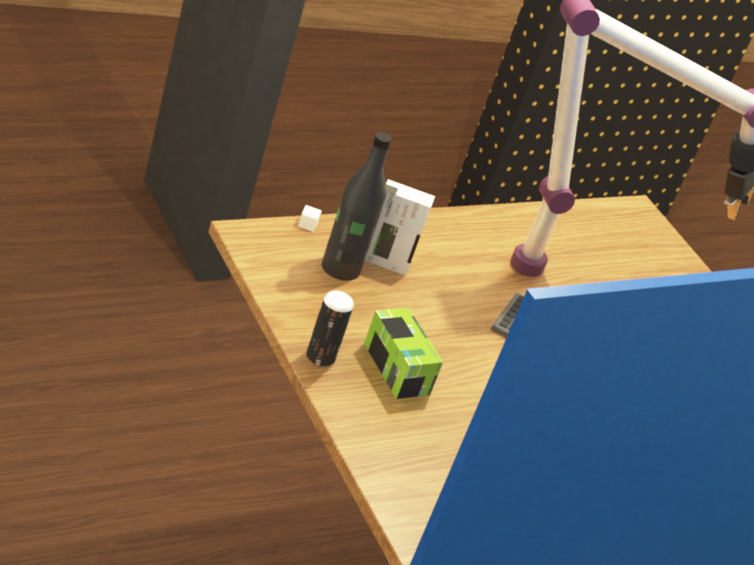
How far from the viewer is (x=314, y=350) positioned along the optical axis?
2.622 meters

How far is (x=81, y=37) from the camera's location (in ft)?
16.375

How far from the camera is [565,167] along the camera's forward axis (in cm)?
286.7

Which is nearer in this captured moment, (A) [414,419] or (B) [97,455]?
(A) [414,419]

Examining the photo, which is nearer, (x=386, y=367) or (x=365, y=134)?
(x=386, y=367)

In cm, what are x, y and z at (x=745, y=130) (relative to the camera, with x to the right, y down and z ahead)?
(70.7, -29.2, 293.8)

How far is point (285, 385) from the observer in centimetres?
395.3

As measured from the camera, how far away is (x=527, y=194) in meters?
4.671

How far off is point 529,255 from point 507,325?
0.211 meters

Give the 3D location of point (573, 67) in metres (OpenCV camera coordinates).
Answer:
(0.348, -0.382, 2.718)

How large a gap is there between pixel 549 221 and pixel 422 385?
0.501m

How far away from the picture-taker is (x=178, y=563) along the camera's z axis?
3.404 m

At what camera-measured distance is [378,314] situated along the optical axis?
2.667 meters

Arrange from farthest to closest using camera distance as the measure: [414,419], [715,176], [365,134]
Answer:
[715,176], [365,134], [414,419]

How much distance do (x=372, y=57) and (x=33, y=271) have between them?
1.806m

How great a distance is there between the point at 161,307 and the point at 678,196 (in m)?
2.017

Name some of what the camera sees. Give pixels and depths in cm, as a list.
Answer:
- cube (309, 218): 292.4 cm
- can (330, 328): 258.5 cm

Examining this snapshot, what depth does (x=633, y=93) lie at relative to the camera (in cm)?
456.8
